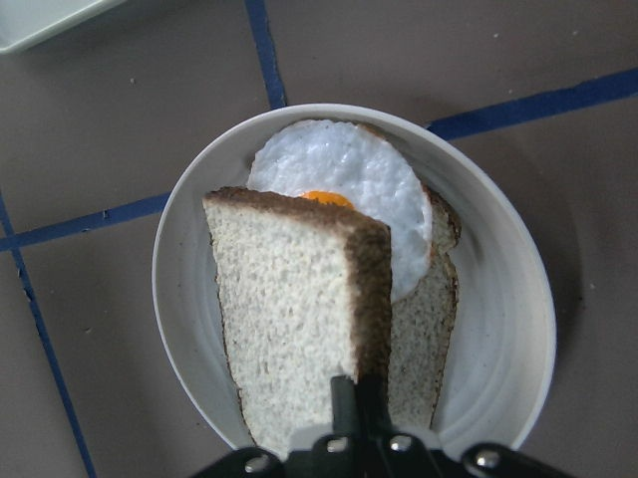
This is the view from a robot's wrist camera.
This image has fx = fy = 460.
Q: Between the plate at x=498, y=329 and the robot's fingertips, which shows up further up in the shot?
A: In the shot, the plate at x=498, y=329 appears further up.
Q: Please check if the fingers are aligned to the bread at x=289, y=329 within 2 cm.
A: no
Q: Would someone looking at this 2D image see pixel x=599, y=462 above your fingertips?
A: No.
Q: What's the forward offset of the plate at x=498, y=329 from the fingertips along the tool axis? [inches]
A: Roughly 2.0 in ahead of the tips.
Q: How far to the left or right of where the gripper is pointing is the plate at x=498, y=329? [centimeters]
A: Approximately 6.8 cm right.
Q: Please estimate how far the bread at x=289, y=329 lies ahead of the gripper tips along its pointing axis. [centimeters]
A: Something like 1.0 cm.
